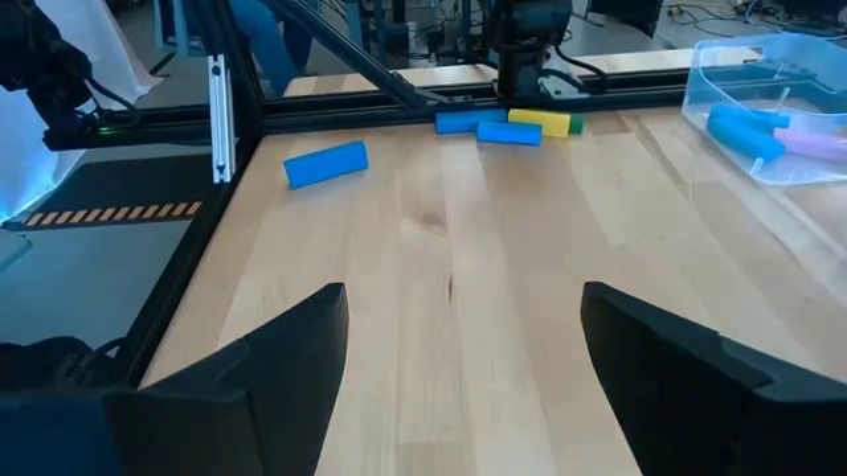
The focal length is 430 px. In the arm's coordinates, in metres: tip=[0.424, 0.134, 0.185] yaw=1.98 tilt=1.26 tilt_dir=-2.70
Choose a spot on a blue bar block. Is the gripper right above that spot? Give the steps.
Blue bar block: pixel (336, 160)
Where the gripper would land: below the picture
Offset right in the picture ≈ -0.119 m
Offset up in the picture ≈ 0.350 m
Picture right, in the arm's axes = (cos(yaw), sin(yaw)) = (cos(1.98), sin(1.98)) = (-0.398, 0.917)
Picture up, in the arm's axes = (-sin(yaw), cos(yaw)) = (-0.917, -0.398)
Move = offset right * picture right + offset up * picture up = -0.119 * (-0.398, 0.917) + 0.350 * (-0.917, -0.398) = (-0.274, -0.248) m
Goal = tip + move = (0.424, 0.134) + (-0.274, -0.248) = (0.150, -0.114) m
Distance to move = sqrt((-0.274)^2 + (-0.248)^2) = 0.370 m
Lined up (within 0.02 m)? 0.370 >= 0.02, so no
